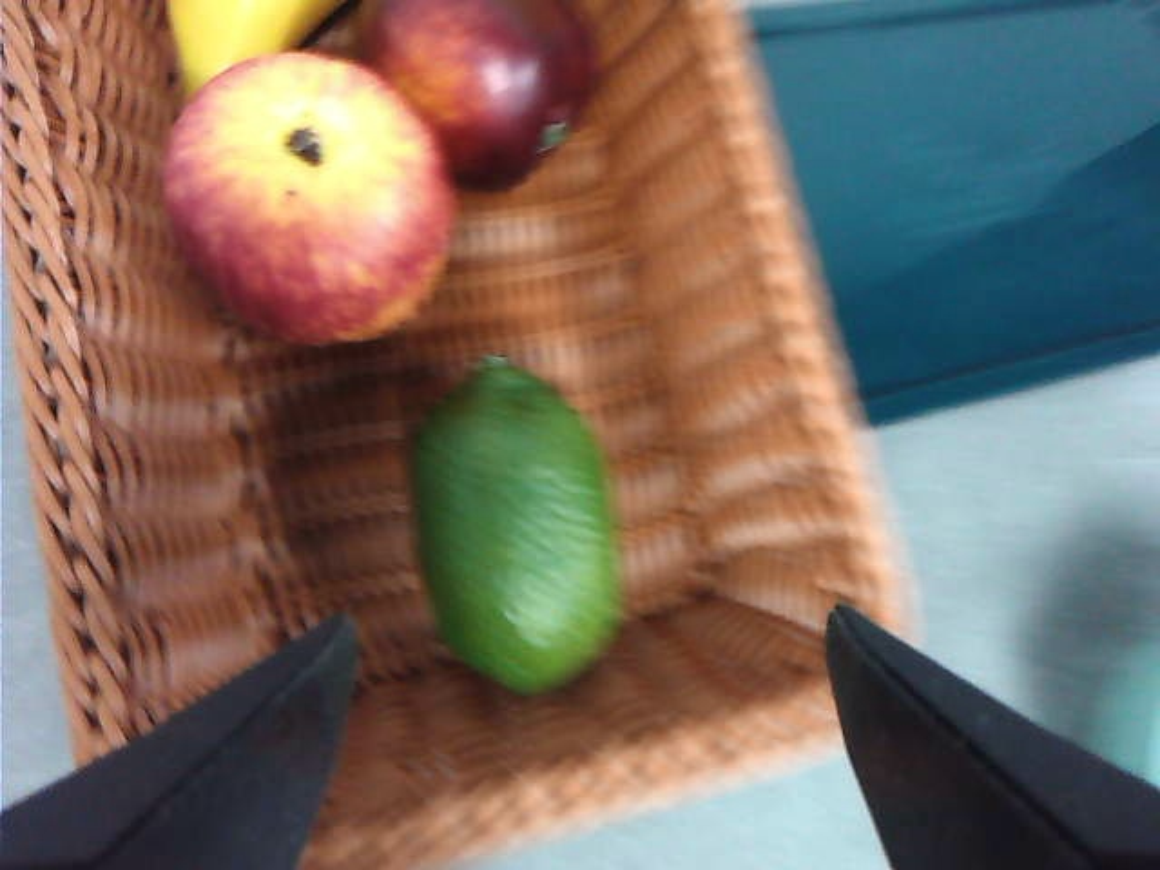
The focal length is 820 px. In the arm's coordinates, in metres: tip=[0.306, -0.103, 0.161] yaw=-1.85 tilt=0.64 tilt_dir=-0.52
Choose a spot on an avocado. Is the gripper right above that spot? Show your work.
Avocado: pixel (517, 526)
Going straight down, the gripper lands at: (543, 641)
Offset right in the picture ≈ -0.008 m
Offset up in the picture ≈ 0.027 m
Picture right, in the arm's axes = (cos(yaw), sin(yaw)) = (cos(-1.85), sin(-1.85)) = (-0.276, -0.961)
Picture up, in the arm's axes = (-sin(yaw), cos(yaw)) = (0.961, -0.276)
Move = offset right * picture right + offset up * picture up = -0.008 * (-0.276, -0.961) + 0.027 * (0.961, -0.276) = (0.028, 0.000) m
Target = tip + move = (0.306, -0.103) + (0.028, 0.000) = (0.334, -0.103) m
Length of the move = sqrt(0.028^2 + 0.000^2) = 0.028 m
Lined up (within 0.02 m)? 0.028 >= 0.02, so no
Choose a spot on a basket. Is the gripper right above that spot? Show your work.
Basket: pixel (725, 437)
Going straight down, the gripper lands at: (543, 641)
Offset right in the picture ≈ 0.058 m
Offset up in the picture ≈ 0.060 m
Picture right, in the arm's axes = (cos(yaw), sin(yaw)) = (cos(-1.85), sin(-1.85)) = (-0.276, -0.961)
Picture up, in the arm's axes = (-sin(yaw), cos(yaw)) = (0.961, -0.276)
Move = offset right * picture right + offset up * picture up = 0.058 * (-0.276, -0.961) + 0.060 * (0.961, -0.276) = (0.042, -0.072) m
Target = tip + move = (0.306, -0.103) + (0.042, -0.072) = (0.348, -0.175) m
Length of the move = sqrt(0.042^2 + (-0.072)^2) = 0.083 m
Lined up (within 0.02 m)? 0.083 >= 0.02, so no
